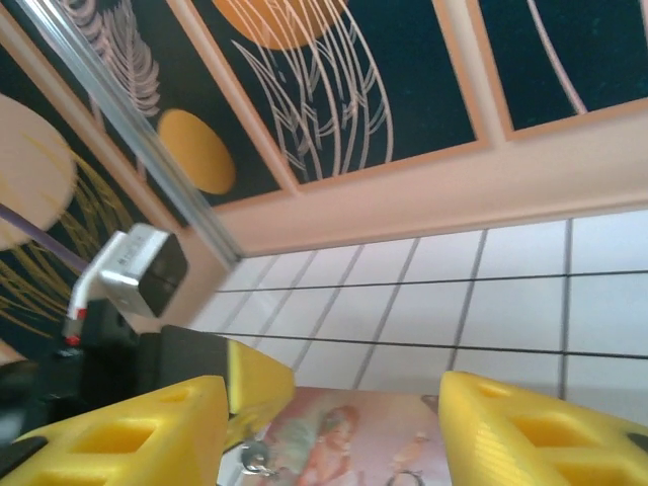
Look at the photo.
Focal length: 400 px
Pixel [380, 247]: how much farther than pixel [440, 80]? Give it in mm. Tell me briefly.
My estimate is 151 millimetres.
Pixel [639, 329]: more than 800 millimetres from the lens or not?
No
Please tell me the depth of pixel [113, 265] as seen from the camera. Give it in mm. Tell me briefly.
Pixel [113, 265] sits about 212 millimetres away.
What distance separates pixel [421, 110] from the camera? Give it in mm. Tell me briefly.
Depth: 517 millimetres.
